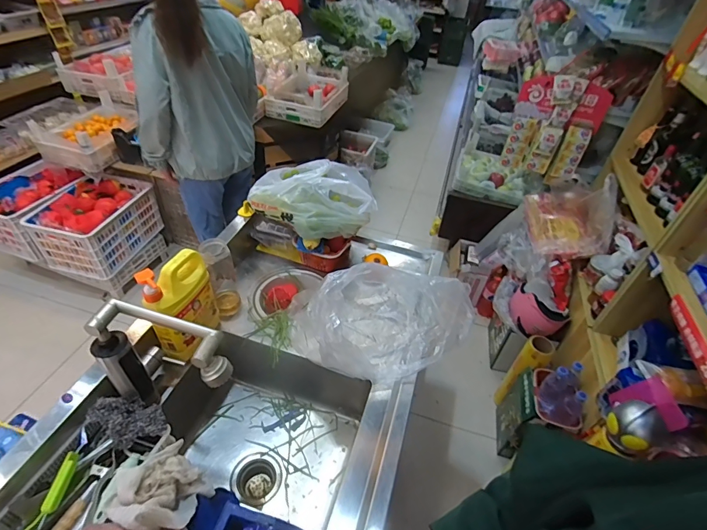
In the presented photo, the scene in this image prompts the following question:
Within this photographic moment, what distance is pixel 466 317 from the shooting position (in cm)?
89.2

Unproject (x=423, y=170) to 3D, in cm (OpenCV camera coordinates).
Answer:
(50.6, -67.8, 276.5)

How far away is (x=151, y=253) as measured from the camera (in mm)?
2046

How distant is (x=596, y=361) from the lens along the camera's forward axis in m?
1.28

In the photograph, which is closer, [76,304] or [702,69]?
[702,69]

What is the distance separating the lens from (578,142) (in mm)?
1601

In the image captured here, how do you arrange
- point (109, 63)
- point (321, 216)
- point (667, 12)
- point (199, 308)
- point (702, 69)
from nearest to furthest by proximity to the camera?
1. point (199, 308)
2. point (321, 216)
3. point (702, 69)
4. point (667, 12)
5. point (109, 63)

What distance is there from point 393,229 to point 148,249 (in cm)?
148.6

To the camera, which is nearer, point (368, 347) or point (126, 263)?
point (368, 347)

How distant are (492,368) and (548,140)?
1.03m

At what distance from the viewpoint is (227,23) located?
1290 millimetres

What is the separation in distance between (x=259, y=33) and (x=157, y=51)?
5.006 feet

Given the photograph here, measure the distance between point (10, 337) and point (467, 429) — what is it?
2.10 meters

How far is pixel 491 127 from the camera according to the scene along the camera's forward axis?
2.37 meters

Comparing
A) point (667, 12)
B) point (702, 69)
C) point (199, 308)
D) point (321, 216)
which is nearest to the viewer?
point (199, 308)

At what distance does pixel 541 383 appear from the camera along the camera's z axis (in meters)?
1.34

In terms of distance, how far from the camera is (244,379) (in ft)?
3.33

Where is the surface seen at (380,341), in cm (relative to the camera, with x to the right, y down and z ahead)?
(6.6, 18.7, 93.6)

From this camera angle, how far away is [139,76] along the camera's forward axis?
1215mm

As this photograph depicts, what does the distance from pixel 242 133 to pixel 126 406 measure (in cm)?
113.7

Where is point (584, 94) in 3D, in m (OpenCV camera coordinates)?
(0.890, -0.656, 1.482)

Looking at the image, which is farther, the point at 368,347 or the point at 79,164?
the point at 79,164

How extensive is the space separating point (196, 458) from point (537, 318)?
1293 mm
